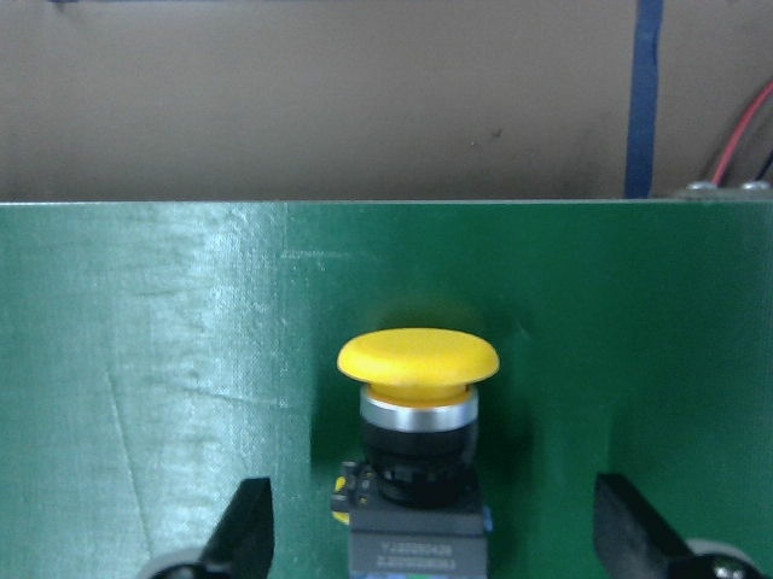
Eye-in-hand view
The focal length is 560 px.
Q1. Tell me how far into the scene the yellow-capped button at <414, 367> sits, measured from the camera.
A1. 140 mm

